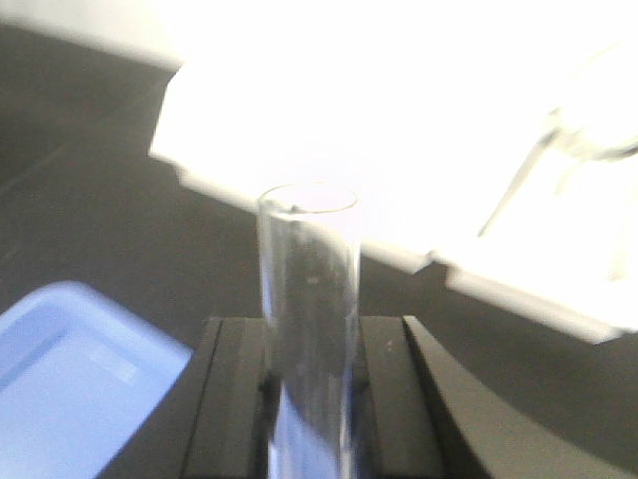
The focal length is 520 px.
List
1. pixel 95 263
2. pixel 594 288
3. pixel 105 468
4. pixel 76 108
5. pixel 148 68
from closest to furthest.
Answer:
pixel 105 468, pixel 594 288, pixel 95 263, pixel 76 108, pixel 148 68

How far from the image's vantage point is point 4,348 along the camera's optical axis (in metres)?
0.381

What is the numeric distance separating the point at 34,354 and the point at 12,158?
285mm

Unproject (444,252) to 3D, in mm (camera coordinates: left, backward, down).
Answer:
(-109, -459, 12)

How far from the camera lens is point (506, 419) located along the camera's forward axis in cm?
7.6

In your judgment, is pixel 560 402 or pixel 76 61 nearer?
pixel 560 402

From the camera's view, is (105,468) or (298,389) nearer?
(105,468)

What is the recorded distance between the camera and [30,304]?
39.5 cm

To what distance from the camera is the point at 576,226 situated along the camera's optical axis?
0.404m

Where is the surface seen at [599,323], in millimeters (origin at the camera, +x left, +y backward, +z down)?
(-217, -418, 65)

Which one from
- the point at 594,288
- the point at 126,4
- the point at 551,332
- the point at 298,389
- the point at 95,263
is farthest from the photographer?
the point at 126,4

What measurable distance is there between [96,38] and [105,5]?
0.050 metres

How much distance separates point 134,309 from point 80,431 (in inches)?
3.85

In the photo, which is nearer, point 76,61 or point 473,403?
point 473,403

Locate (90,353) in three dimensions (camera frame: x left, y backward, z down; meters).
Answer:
(0.172, -0.402, 0.086)

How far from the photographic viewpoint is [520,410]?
361 mm

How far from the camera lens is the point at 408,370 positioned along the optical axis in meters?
0.094

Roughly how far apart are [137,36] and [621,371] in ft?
2.478

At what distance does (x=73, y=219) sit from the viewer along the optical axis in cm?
50.5

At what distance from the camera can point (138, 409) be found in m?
0.371

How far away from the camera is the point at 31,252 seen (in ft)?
1.569

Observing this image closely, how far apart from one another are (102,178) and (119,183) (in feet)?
0.074
